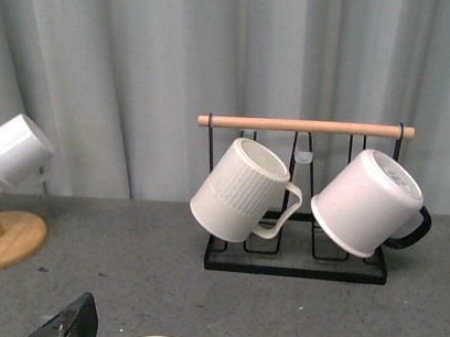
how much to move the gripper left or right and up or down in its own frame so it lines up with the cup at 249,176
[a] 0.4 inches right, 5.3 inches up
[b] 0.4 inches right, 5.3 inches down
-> b
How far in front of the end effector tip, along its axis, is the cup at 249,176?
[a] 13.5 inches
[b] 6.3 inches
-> a
